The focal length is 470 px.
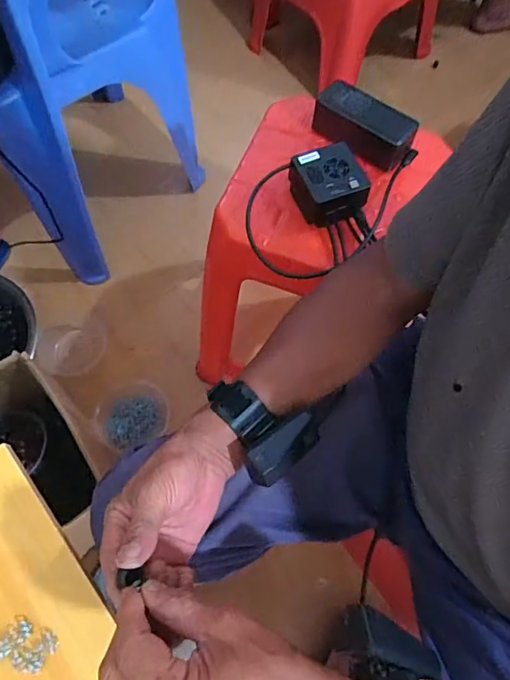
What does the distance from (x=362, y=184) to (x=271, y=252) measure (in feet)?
0.421

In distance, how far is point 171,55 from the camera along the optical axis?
0.828m

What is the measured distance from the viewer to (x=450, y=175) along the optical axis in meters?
0.341

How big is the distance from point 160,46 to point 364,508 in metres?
0.782

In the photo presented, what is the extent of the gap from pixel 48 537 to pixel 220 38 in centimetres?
119.2

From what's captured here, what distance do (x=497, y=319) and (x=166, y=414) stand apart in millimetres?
734

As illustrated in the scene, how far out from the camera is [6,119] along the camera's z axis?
691 mm

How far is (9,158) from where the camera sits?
717 mm

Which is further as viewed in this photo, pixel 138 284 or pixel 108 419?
pixel 138 284

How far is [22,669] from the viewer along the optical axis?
1.192 ft

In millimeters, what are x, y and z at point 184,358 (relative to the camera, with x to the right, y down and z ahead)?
(-144, 37, 967)

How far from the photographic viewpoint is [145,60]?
2.628 ft

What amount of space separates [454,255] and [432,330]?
0.214 ft

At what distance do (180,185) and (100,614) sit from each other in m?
1.002

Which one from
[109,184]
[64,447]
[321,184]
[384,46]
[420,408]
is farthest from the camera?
[384,46]

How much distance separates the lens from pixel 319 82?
1.210m

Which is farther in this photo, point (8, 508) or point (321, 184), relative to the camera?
point (321, 184)

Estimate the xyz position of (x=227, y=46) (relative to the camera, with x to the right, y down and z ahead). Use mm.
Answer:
(-69, -732, 1188)

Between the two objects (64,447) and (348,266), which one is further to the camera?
(64,447)

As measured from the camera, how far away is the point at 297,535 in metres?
0.446

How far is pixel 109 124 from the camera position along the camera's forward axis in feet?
3.681

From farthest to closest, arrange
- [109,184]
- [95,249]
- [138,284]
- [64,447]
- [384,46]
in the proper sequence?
[384,46] → [109,184] → [138,284] → [95,249] → [64,447]

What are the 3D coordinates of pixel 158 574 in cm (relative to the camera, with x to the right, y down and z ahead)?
(-6.5, 15.8, 31.7)
